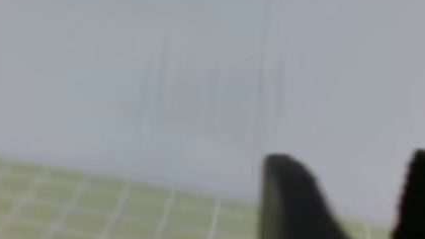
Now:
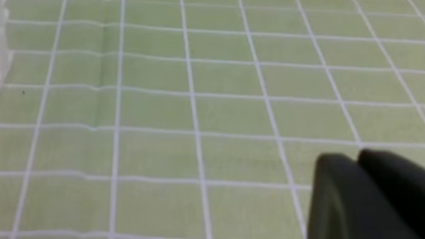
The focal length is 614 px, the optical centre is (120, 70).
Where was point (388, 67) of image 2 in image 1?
out of view
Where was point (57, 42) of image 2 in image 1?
out of view
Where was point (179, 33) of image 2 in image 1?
out of view
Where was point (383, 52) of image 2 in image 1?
out of view
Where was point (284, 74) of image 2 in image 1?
out of view
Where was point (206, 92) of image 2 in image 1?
out of view
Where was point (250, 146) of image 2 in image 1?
out of view
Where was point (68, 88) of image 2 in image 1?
out of view
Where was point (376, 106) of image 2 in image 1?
out of view
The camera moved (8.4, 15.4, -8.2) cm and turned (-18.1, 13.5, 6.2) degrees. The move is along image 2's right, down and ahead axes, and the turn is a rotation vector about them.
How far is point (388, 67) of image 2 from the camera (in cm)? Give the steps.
Same point in image 1: out of view, so can't triangulate
Depth by eye ≈ 43.8 cm
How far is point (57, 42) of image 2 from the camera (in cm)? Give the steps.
Same point in image 1: out of view, so can't triangulate
Depth by eye ≈ 44.1 cm
